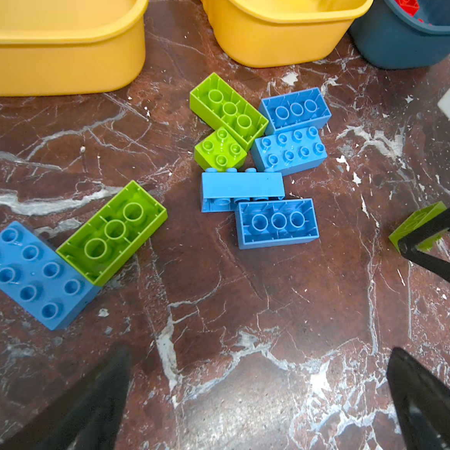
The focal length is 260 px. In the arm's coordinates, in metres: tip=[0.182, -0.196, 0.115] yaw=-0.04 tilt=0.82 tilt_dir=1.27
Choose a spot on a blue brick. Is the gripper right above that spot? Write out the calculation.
Blue brick: pixel (17, 262)
Going straight down, the gripper lands at: (215, 338)
Gap right in the image ≈ -0.126 m
Gap up in the image ≈ 0.046 m
Image right, in the arm's axes = (cos(yaw), sin(yaw)) = (cos(-0.04), sin(-0.04)) = (0.999, -0.040)
Image up, in the arm's axes = (-sin(yaw), cos(yaw)) = (0.040, 0.999)
Move = gap right × image right + gap up × image up = -0.126 × (0.999, -0.040) + 0.046 × (0.040, 0.999) = (-0.124, 0.051) m
Target = tip + move = (0.182, -0.196) + (-0.124, 0.051) = (0.058, -0.145) m
Distance to move = √((-0.124)² + 0.051²) = 0.134 m
Lined up (within 0.02 m)? 0.134 ≥ 0.02, so no
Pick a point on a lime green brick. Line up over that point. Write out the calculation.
Lime green brick: pixel (218, 152)
Going straight down, the gripper lands at: (215, 338)
Gap right in the image ≈ -0.006 m
Gap up in the image ≈ 0.134 m
Image right, in the arm's axes = (cos(yaw), sin(yaw)) = (cos(-0.04), sin(-0.04)) = (0.999, -0.040)
Image up, in the arm's axes = (-sin(yaw), cos(yaw)) = (0.040, 0.999)
Move = gap right × image right + gap up × image up = -0.006 × (0.999, -0.040) + 0.134 × (0.040, 0.999) = (-0.001, 0.134) m
Target = tip + move = (0.182, -0.196) + (-0.001, 0.134) = (0.181, -0.062) m
Distance to move = √((-0.001)² + 0.134²) = 0.134 m
Lined up already (within 0.02 m)? 0.134 ≥ 0.02, so no
